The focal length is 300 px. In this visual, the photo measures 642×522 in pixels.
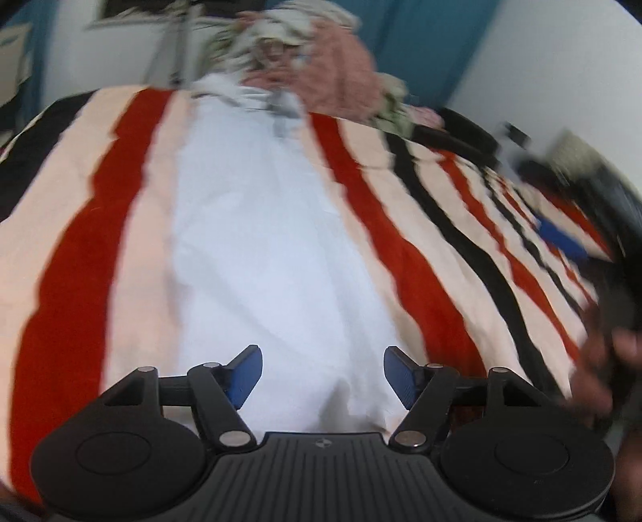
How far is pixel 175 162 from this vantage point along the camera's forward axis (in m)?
0.361

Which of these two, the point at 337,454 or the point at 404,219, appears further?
the point at 404,219

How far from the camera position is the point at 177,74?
42.02 inches

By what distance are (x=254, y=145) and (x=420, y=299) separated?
12.98 inches

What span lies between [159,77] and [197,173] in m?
1.373

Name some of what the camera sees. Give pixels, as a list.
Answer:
- white garment (261, 249)

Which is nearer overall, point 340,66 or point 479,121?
point 340,66

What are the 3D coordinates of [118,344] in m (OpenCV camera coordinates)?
(-0.156, 0.049, 0.183)

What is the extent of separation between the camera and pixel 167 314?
215 millimetres

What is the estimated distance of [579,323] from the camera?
51.6 cm

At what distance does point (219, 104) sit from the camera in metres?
0.441

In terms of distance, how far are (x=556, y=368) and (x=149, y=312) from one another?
22.13 inches

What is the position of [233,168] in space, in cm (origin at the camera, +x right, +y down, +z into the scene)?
(-12.6, -15.3, 37.6)

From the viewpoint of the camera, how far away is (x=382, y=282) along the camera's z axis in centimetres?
35.6

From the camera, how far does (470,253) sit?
49.4cm

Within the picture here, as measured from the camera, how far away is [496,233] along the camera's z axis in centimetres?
63.3

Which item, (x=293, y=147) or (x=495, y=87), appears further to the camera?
(x=495, y=87)

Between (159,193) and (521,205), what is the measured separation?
1.186 metres
